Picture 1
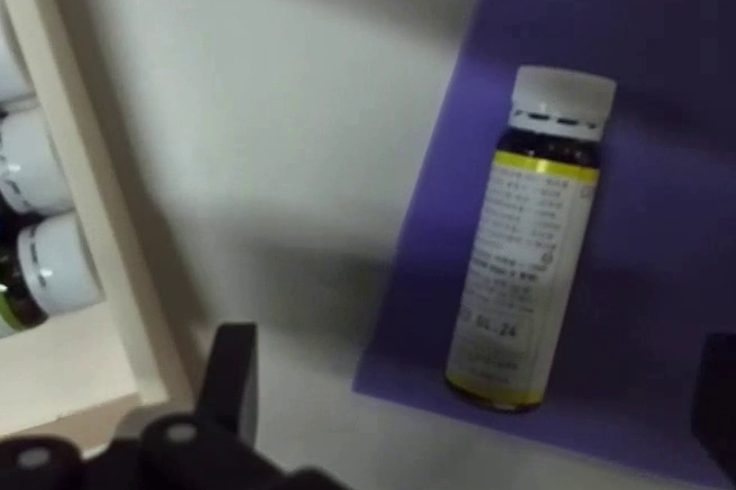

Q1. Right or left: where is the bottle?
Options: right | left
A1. right

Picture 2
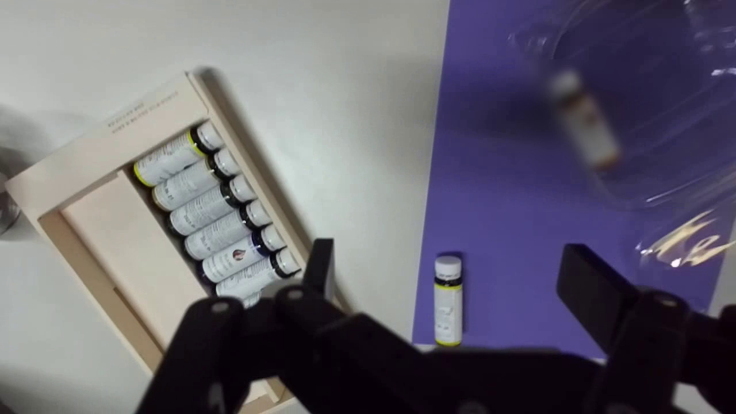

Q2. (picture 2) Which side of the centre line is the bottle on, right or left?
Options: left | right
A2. left

